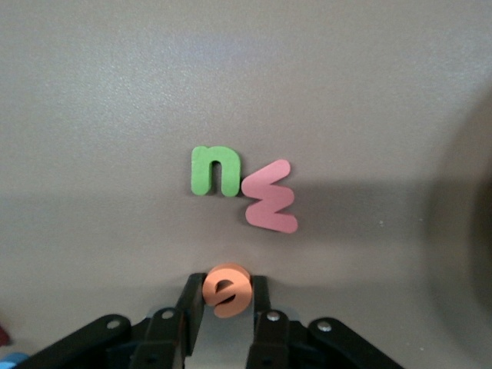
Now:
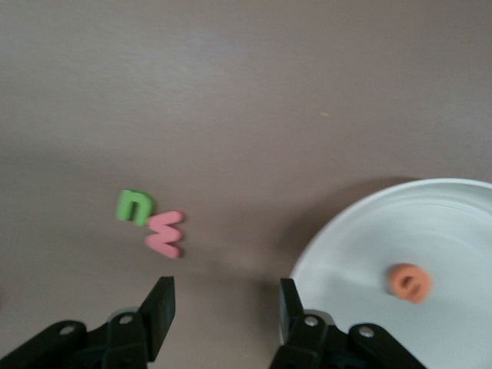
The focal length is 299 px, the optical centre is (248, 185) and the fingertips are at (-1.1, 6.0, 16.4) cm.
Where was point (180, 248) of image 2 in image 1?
[298, 216]
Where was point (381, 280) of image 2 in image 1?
out of view
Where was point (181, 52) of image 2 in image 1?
out of view
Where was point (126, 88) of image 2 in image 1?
out of view
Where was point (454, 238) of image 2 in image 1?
out of view
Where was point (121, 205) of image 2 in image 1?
[195, 169]
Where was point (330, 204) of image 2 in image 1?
out of view
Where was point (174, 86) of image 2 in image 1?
out of view
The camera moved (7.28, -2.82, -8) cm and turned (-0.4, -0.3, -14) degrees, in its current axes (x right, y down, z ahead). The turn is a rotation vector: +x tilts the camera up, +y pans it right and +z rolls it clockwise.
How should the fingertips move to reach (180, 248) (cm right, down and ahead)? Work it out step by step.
Same point in image 1: (298, 216)
Lens distortion: small
With the camera's turn undone = (298, 216) rotated by (0.4, 0.3, 14) degrees = (291, 225)
Disparity in x = 291 - 180 = 111 px
Pixels from centre = 291 - 248 = 43 px
Depth = (focal length · move right - pixels from centre · move ahead) / disparity = (299 · 7.28 - 43 · (-8)) / 111 = (2176.72 - (-344)) / 111 = 2520.72 / 111 = 22.7 cm
Right of the camera = (x - centre x) · depth / focal length = (180 - 248) · 22.7 / 299 = -5.2 cm
Down from the camera = (y - centre y) · depth / focal length = (248 - 185) · 22.7 / 299 = 4.8 cm
From the fingertips = (right, down, depth) - fingertips = (-5.2, 4.8, 22.7) - (-1.1, 6.0, 16.4) = (-4.1, -1.2, 6.3) cm
If I closed now, would that point be between the fingertips? no
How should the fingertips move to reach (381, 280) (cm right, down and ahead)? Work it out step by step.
Same point in image 1: out of view, so can't triangulate
Depth by eye ≈ 21.2 cm
Right of the camera ≈ 9.6 cm
Down from the camera ≈ 6.8 cm
From the fingertips = (right, down, depth) - fingertips = (9.6, 6.8, 21.2) - (-1.1, 6.0, 16.4) = (10.7, 0.8, 4.8) cm
If I closed now, would that point be between the fingertips? no
